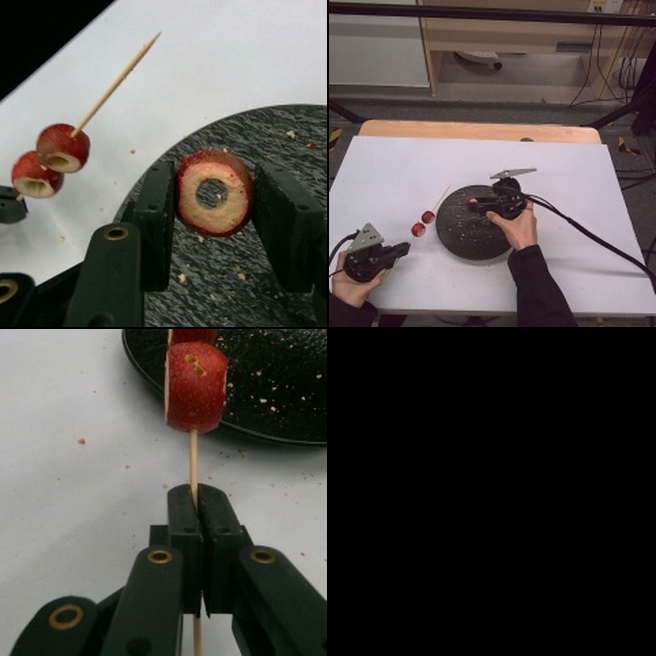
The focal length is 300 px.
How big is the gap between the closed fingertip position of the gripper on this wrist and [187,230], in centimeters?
8.5

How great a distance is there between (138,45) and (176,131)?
159mm

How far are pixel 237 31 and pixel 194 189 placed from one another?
0.254 m

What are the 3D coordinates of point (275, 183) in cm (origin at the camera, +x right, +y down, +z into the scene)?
(3.1, 0.5, 7.9)

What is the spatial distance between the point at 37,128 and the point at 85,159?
20.5cm

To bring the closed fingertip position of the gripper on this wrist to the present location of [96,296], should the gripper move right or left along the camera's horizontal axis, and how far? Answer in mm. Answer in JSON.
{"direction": "left", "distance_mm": 30}

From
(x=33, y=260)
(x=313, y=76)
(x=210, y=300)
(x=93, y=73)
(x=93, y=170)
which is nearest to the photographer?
(x=210, y=300)

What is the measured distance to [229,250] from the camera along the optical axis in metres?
0.171

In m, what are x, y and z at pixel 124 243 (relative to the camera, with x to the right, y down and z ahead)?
(-0.008, 0.017, 0.065)

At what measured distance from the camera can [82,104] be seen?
1.123 ft

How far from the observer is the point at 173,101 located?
0.275 m

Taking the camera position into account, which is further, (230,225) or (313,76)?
(313,76)

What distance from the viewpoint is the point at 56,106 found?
1.201ft

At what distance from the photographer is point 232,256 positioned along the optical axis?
16.8 centimetres

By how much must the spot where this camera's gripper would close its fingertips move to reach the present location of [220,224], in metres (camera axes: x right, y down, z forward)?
(-0.003, 0.011, -0.029)

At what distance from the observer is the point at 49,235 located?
257 millimetres

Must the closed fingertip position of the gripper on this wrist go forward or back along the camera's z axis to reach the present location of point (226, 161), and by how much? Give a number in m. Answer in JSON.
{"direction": "back", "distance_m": 0.027}

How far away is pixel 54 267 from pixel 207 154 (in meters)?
0.197

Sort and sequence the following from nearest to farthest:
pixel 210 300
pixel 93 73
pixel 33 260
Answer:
pixel 210 300, pixel 33 260, pixel 93 73

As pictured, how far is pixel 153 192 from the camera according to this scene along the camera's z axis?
0.265 ft

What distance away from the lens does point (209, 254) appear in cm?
17.5

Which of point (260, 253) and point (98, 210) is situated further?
point (98, 210)

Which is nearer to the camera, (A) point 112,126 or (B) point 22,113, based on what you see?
(A) point 112,126

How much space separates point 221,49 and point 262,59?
48 mm

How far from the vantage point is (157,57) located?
1.068 ft

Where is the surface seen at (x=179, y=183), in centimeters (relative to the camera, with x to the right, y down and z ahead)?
(0.5, 0.6, 8.7)

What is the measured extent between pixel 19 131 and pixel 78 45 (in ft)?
0.497
